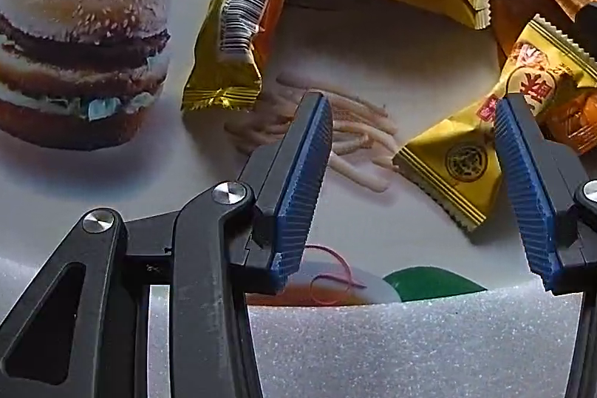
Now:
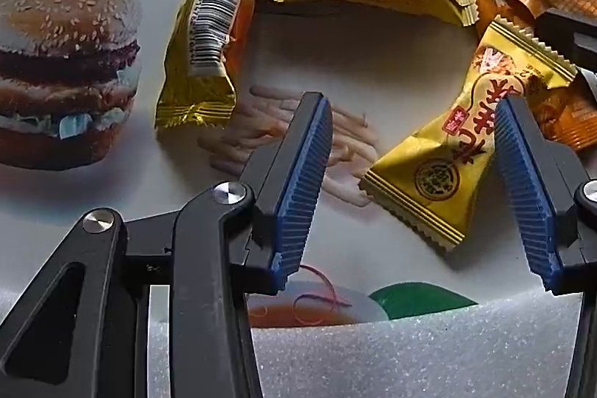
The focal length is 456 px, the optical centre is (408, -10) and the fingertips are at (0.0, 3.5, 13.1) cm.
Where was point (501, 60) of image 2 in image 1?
[536, 56]
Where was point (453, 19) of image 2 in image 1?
[467, 21]
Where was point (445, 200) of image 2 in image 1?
[472, 181]
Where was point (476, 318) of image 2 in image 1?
[485, 303]
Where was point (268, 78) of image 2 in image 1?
[294, 68]
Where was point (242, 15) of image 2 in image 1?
[272, 7]
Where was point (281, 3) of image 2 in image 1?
out of view
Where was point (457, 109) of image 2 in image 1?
[491, 97]
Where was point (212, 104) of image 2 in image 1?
[239, 89]
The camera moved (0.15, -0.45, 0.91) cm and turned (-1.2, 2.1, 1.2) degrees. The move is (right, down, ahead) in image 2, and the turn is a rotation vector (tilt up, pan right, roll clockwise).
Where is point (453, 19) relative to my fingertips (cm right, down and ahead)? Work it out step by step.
Same point in image 1: (467, 21)
Lens distortion: small
Corrected for the turn = (467, 21) rotated by (1.2, -2.1, -1.2) degrees = (451, 10)
Disparity in y = 10 - 19 = -9 px, too small to triangulate
Depth ≈ 17.4 cm
Right of the camera = (x - centre x) × depth / focal length = (453 - 408) × 17.4 / 456 = 1.7 cm
Down from the camera = (y - centre y) × depth / focal length = (19 - (-10)) × 17.4 / 456 = 1.1 cm
From the fingertips = (right, down, depth) - fingertips = (1.7, 1.1, 17.4) - (0.0, 3.5, 13.1) = (1.7, -2.4, 4.3) cm
Between the fingers? no
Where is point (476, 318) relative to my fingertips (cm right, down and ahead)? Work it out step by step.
Same point in image 1: (485, 303)
Lens distortion: too large to triangulate
Depth ≈ 11.8 cm
Right of the camera ≈ 2.2 cm
Down from the camera ≈ 10.6 cm
From the fingertips = (right, down, depth) - fingertips = (2.2, 10.6, 11.8) - (0.0, 3.5, 13.1) = (2.2, 7.1, -1.3) cm
Between the fingers? no
